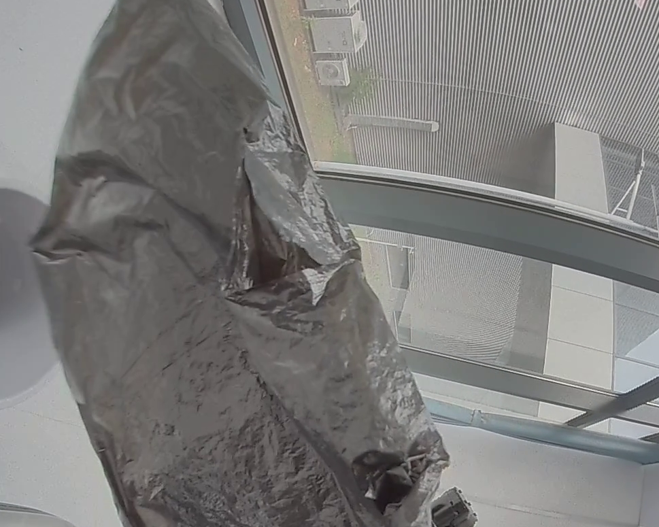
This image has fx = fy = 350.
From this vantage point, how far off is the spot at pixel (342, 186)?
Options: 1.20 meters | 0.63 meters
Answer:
1.20 meters
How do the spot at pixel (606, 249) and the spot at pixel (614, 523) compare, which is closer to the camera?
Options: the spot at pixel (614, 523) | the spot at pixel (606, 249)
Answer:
the spot at pixel (606, 249)
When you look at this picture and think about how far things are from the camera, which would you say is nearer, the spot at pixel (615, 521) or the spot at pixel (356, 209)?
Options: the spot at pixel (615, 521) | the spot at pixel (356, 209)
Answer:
the spot at pixel (356, 209)
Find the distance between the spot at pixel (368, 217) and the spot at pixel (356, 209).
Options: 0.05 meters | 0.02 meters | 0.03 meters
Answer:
0.05 meters
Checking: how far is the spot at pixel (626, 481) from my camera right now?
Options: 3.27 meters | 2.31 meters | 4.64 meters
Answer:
2.31 meters
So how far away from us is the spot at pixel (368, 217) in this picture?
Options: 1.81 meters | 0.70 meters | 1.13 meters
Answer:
1.13 meters
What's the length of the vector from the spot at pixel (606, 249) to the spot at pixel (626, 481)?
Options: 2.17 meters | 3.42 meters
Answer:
3.42 meters
